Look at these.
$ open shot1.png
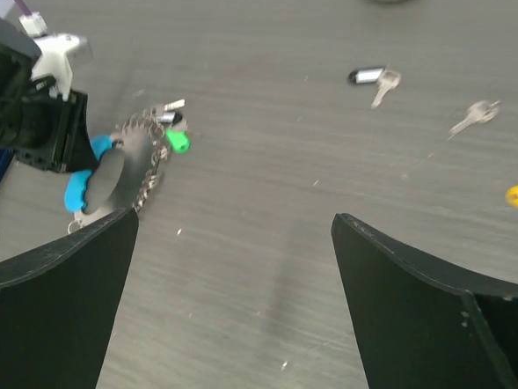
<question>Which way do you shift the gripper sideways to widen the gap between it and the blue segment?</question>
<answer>Right</answer>
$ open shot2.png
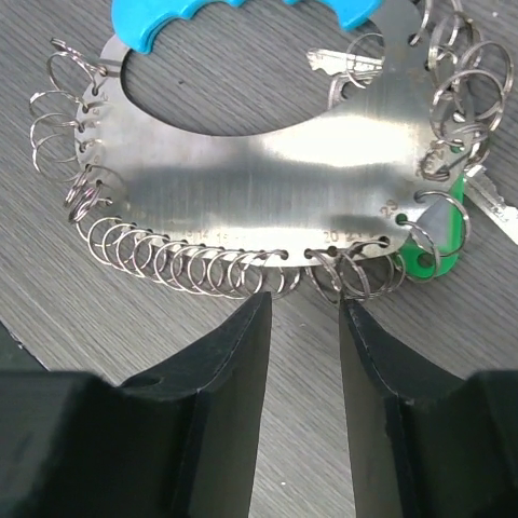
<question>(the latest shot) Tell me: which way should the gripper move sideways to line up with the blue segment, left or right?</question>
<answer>Left</answer>
